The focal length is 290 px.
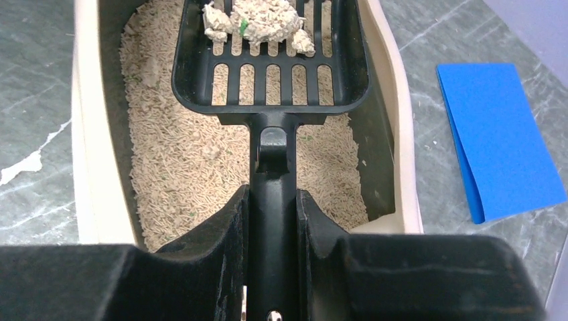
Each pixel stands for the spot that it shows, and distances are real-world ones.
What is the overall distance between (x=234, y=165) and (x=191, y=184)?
4.6cm

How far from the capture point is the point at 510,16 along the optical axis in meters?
0.466

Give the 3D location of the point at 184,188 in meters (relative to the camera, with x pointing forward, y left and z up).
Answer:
(0.271, 0.098, -0.027)

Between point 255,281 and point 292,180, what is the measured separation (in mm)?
44

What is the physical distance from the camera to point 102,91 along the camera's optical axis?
7.08 inches

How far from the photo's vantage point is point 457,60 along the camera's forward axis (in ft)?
1.410

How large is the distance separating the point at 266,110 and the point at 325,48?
0.071m

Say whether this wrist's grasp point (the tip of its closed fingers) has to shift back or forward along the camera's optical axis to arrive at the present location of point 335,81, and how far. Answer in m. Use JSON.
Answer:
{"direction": "forward", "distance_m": 0.025}

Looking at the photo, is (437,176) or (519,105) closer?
(437,176)

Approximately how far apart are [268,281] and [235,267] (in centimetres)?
2.2

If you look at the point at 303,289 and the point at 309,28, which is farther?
the point at 309,28

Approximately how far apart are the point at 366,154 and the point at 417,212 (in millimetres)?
84

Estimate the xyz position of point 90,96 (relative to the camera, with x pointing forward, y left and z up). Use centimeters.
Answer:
(17.7, 12.2, 3.8)

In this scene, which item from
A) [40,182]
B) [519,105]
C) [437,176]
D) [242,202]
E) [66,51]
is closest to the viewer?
[242,202]

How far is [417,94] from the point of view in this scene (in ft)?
1.299

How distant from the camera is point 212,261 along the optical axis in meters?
0.069

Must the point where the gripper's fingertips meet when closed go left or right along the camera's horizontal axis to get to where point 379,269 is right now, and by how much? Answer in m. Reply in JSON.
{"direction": "right", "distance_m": 0.016}

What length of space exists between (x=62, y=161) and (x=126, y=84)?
90 millimetres

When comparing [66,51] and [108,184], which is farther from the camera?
[66,51]

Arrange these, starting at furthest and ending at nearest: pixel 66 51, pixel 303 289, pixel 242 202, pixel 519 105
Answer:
pixel 519 105 → pixel 66 51 → pixel 242 202 → pixel 303 289

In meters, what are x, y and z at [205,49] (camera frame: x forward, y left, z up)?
(0.175, 0.050, 0.066)

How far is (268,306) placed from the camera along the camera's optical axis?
0.110m

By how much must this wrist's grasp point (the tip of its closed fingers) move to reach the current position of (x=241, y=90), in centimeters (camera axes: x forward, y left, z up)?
(2.2, 2.2, 5.9)

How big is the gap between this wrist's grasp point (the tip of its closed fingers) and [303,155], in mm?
173

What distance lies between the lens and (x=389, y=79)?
0.250 meters

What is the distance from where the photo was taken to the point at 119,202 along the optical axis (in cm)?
18.3

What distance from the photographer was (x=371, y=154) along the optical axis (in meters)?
0.314
